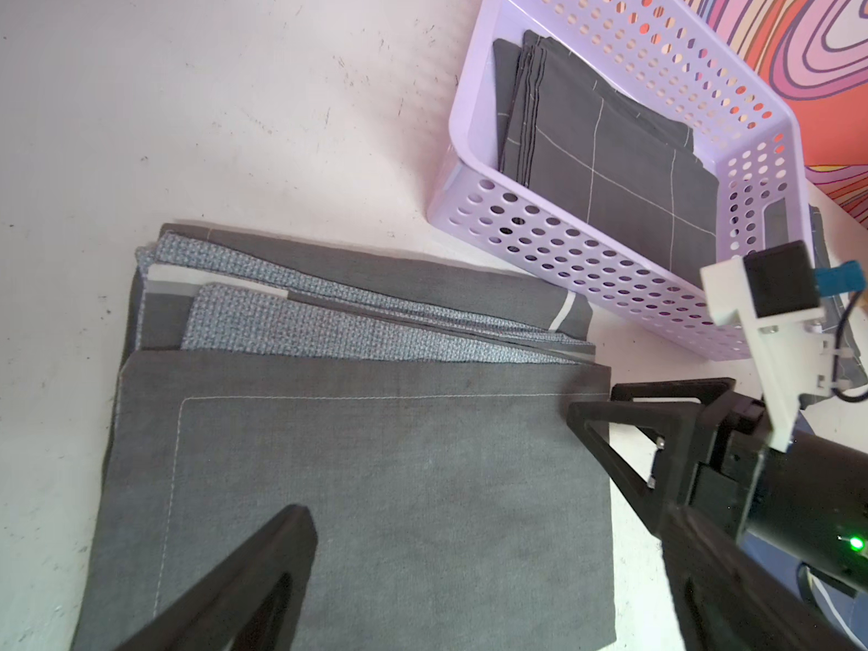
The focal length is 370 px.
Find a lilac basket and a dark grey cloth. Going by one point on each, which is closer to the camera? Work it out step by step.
Lilac basket: at (640, 39), depth ≈ 34.1 cm
Dark grey cloth: at (446, 479), depth ≈ 22.1 cm
Comparison: 22.1 < 34.1
Answer: dark grey cloth
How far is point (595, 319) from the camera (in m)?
0.305
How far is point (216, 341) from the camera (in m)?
0.184
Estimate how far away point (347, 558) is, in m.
0.190
